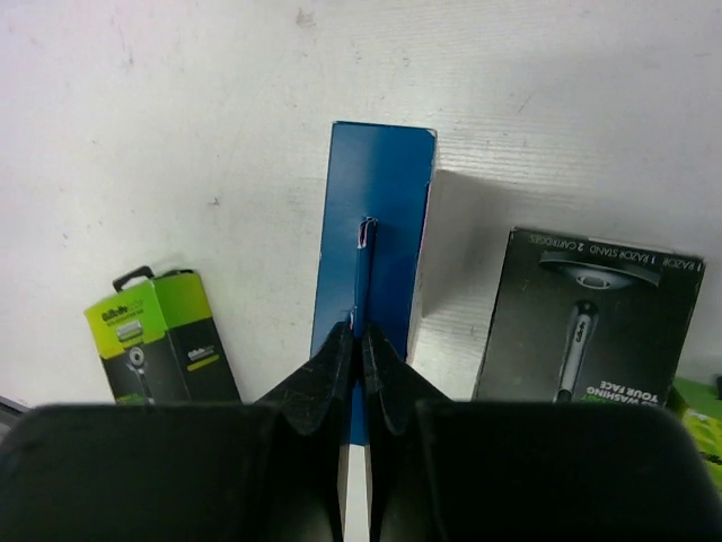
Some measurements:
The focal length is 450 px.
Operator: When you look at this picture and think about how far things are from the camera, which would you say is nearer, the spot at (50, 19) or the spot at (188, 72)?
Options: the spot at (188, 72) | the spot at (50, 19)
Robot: the spot at (188, 72)
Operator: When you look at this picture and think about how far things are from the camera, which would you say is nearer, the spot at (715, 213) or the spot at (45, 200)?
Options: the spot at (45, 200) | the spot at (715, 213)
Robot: the spot at (715, 213)
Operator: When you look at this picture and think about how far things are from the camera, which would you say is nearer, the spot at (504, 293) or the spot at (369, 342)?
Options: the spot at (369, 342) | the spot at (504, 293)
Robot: the spot at (369, 342)
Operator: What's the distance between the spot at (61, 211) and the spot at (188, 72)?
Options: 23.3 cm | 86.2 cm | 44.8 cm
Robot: 23.3 cm
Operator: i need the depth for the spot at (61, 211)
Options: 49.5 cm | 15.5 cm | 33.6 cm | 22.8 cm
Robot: 49.5 cm
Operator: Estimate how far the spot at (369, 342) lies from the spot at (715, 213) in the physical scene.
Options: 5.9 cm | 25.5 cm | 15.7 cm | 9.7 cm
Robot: 25.5 cm
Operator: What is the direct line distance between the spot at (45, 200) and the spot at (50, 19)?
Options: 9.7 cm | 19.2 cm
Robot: 19.2 cm
